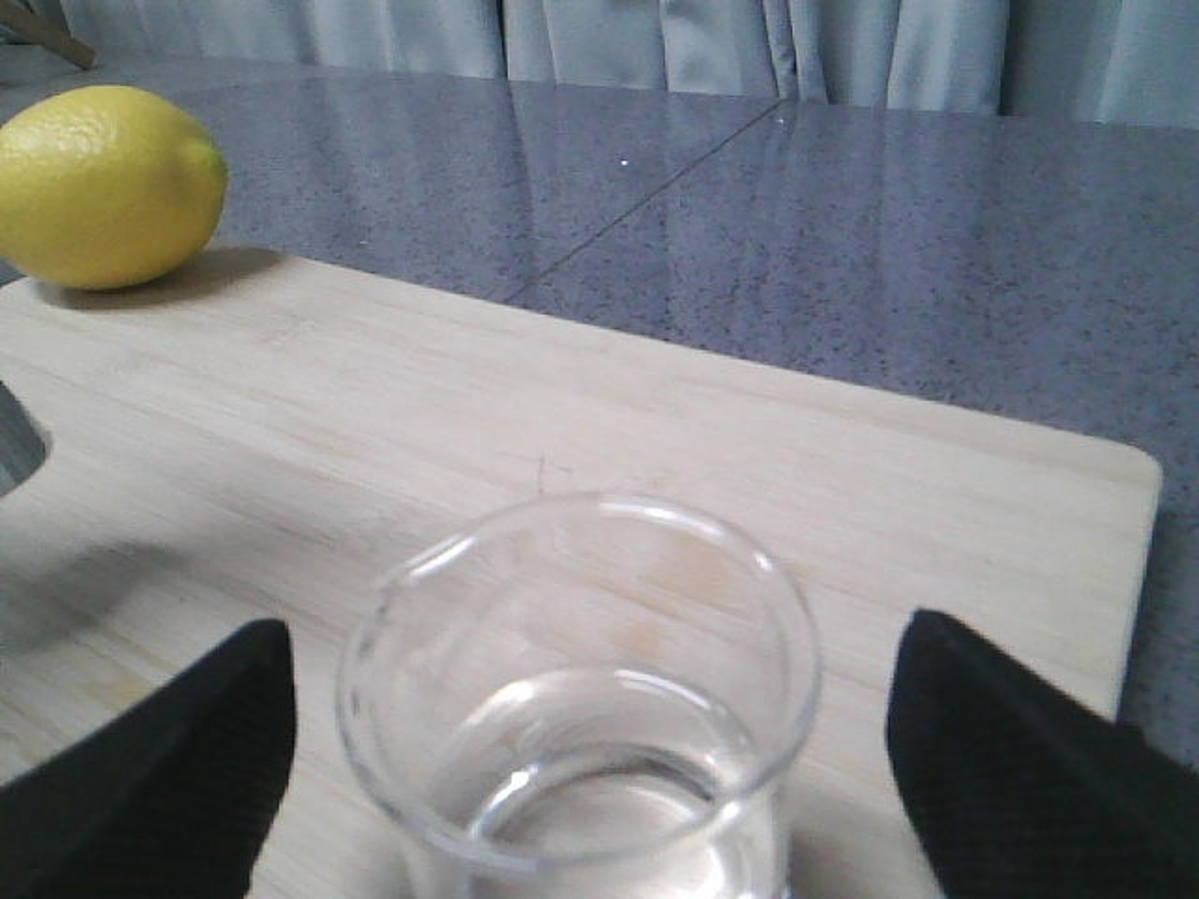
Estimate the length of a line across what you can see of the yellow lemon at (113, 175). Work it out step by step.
Actual size ≈ 6.5 cm
Edge pixels: (113, 87), (113, 287)
Size in the image = 287 − 87 = 200 px
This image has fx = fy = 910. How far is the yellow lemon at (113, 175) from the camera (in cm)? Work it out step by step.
Depth = focal length × actual size ÷ size in the image = 910 × 6.5 ÷ 200 = 29.6 cm
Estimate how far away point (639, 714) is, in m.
0.146
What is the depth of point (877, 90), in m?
0.533
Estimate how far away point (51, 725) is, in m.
0.165
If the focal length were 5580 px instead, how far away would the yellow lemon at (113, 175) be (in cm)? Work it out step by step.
Depth = focal length × actual size ÷ size in the image = 5580 × 6.5 ÷ 200 = 181.3 cm
